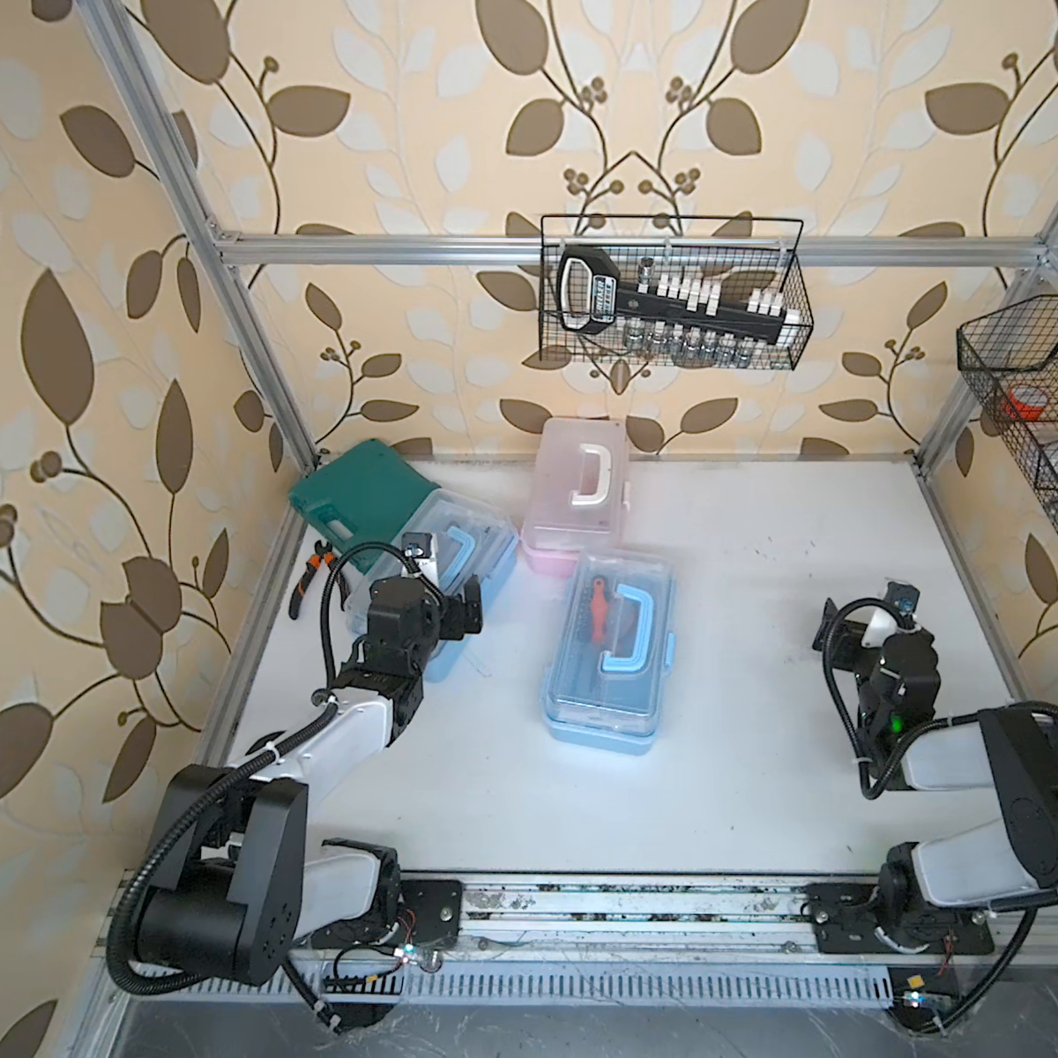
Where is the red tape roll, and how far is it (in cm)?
(1024, 403), 82.3 cm
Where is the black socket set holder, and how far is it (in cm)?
(657, 314), 87.2 cm
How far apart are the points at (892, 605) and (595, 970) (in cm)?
53.6
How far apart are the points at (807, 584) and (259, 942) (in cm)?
88.4
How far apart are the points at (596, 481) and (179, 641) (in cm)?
63.4
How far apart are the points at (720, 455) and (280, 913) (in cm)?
102.8
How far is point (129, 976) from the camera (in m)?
0.39
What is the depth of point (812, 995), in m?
0.71
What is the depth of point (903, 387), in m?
1.13
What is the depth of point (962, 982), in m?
0.71
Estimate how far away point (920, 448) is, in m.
1.24
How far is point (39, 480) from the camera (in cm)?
65.9
